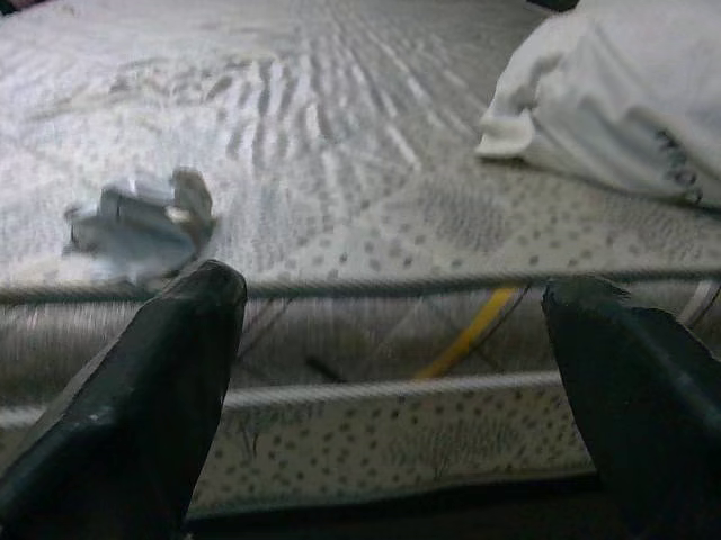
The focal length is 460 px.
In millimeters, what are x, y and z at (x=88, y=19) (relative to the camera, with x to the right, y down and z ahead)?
(-515, -474, 874)

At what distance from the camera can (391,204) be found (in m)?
0.353

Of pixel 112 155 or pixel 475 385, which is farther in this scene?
pixel 112 155

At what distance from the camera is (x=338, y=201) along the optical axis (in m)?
0.352

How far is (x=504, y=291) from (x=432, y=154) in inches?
7.54

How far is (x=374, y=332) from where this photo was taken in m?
0.280

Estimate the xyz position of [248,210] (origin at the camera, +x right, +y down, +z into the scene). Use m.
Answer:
(-0.081, -0.041, 0.336)

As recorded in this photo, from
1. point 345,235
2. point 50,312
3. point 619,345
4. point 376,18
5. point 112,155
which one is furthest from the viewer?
point 376,18

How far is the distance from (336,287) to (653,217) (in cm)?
26.3

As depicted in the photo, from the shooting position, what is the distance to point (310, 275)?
0.283 metres

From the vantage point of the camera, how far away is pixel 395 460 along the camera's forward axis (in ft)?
1.129

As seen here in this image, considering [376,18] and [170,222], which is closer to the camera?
[170,222]

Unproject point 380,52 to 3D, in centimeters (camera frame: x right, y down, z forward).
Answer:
(3.6, -36.2, 76.7)

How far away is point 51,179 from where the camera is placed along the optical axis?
0.366 metres

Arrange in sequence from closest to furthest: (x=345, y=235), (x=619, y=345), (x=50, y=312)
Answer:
1. (x=619, y=345)
2. (x=50, y=312)
3. (x=345, y=235)

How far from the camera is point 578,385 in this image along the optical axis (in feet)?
0.287

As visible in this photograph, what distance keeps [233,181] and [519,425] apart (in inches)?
11.45

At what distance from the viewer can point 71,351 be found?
0.259 m

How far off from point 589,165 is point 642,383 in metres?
0.370

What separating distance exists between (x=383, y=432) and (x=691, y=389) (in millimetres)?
277

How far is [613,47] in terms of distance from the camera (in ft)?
1.184

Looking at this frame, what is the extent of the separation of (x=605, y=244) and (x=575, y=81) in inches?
5.71

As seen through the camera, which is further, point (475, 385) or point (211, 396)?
point (475, 385)
